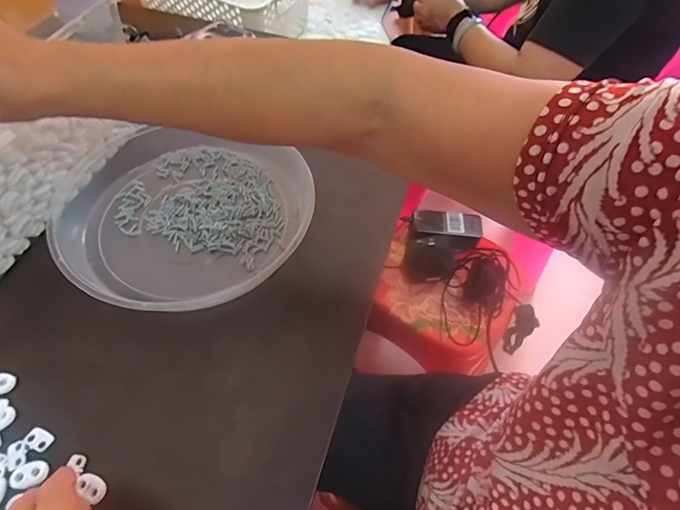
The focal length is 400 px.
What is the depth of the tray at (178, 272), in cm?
39.2
